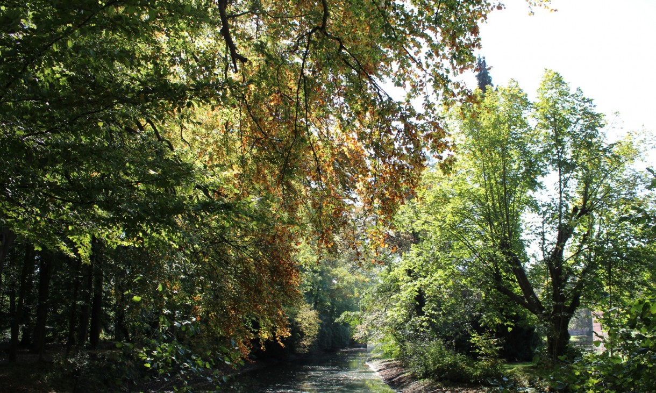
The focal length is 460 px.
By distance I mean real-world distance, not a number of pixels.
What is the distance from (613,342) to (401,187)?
3.60m

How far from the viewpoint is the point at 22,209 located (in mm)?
6461

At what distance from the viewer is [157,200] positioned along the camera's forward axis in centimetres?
627

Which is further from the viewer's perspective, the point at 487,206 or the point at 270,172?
the point at 487,206

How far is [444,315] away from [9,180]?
1773 centimetres

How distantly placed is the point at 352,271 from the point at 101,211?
91.3 ft

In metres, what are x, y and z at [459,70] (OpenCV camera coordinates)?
(1.96, -1.88, 6.80)

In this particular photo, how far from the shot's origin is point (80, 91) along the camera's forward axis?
17.4 feet

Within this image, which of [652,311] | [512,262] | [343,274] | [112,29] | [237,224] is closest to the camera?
[652,311]

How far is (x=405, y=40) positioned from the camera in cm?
643

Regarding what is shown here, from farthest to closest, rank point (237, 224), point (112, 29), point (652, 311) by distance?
point (237, 224) > point (112, 29) > point (652, 311)

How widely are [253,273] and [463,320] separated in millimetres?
12001

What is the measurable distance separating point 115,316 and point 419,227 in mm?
14224

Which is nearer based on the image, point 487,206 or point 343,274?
point 487,206

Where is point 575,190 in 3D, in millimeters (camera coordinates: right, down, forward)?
(8286, -198, 15312)

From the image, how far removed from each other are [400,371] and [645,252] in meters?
15.1

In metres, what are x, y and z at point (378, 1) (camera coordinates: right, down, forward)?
(0.75, -2.93, 6.85)

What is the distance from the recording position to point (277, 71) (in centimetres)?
763

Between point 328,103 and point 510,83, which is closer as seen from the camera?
point 328,103

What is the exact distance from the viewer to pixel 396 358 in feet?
93.5

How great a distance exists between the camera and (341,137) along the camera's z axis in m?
8.52

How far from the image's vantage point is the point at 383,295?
934 inches

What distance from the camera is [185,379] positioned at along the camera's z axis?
4.96 meters
